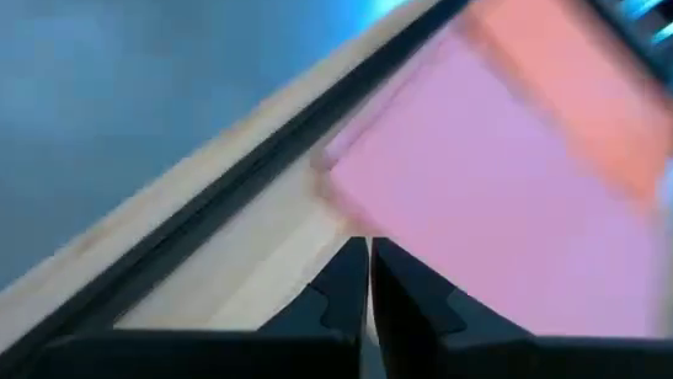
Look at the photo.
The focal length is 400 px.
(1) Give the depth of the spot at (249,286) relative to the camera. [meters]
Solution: Approximately 0.246 m.
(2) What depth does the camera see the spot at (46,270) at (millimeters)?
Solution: Approximately 201 mm.
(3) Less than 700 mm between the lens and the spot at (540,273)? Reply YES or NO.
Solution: YES.
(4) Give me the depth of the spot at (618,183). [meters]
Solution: Approximately 0.486 m.
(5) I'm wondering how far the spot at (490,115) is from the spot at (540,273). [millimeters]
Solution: Approximately 171 mm.
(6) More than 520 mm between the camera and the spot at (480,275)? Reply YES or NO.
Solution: NO.
